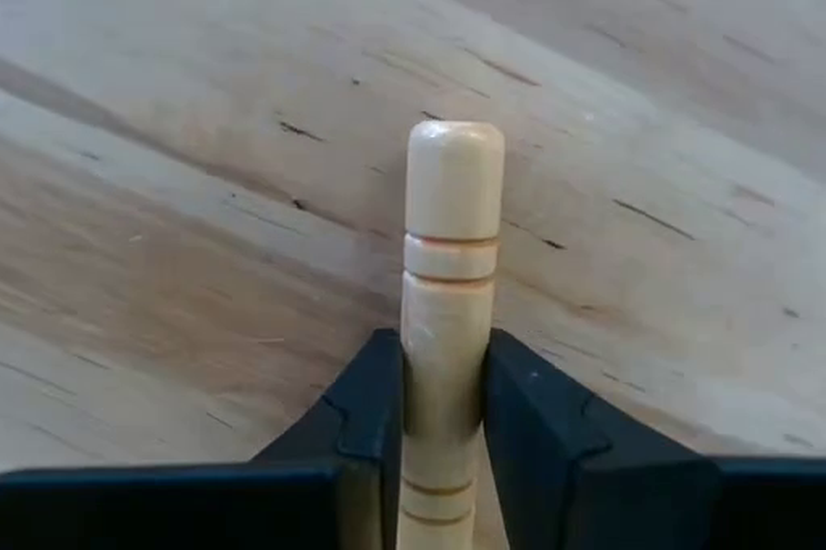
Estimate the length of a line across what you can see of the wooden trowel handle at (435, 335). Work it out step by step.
Actual size: about 1.5 cm
Edges: (401, 334), (487, 338)
Apparent size = sqrt((487 - 401)^2 + (338 - 334)^2) = 86 px
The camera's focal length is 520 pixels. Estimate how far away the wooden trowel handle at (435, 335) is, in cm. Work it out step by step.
Depth = focal length * actual size / apparent size = 520 * 1.5 / 86 = 9.1 cm
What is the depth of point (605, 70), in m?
0.09
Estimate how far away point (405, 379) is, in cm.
9.3
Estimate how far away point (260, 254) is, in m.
0.09
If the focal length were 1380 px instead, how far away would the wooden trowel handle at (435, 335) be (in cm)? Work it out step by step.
Depth = focal length * actual size / apparent size = 1380 * 1.5 / 86 = 24.1 cm
